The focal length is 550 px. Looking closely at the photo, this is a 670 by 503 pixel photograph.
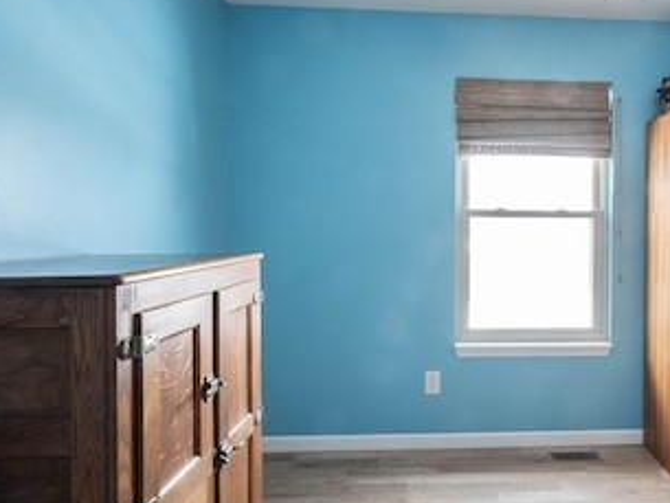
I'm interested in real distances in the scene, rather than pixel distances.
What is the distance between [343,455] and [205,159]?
1.70 m

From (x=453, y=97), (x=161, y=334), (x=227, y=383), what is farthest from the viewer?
(x=453, y=97)

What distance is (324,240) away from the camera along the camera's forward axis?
3.18 meters

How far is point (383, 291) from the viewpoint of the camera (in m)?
3.12

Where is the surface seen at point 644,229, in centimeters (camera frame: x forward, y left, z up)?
(280, -174, 12)

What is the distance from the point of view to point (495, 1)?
2737 millimetres

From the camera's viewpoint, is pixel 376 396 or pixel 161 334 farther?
pixel 376 396

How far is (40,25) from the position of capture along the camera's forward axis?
1769 mm

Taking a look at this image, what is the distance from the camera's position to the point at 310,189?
318 cm

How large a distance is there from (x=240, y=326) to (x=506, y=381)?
1.80m

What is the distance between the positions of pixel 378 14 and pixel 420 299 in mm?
1597

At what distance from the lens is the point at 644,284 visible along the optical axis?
2.83 m

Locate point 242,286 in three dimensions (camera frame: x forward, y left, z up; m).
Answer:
(1.79, 0.25, -0.10)

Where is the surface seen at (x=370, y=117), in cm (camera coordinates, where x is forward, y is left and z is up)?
(308, -22, 74)

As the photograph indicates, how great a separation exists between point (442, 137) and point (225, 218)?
4.11 ft

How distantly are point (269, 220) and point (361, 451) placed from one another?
1359mm

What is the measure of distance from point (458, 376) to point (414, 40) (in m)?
1.88

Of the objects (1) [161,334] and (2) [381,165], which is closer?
(1) [161,334]

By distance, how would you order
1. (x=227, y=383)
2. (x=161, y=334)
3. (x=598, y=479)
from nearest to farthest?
(x=161, y=334) < (x=227, y=383) < (x=598, y=479)

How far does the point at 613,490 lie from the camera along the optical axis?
240 cm

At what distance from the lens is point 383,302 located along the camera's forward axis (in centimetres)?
312

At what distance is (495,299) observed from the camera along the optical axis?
10.1 ft

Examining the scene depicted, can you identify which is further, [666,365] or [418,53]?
[418,53]
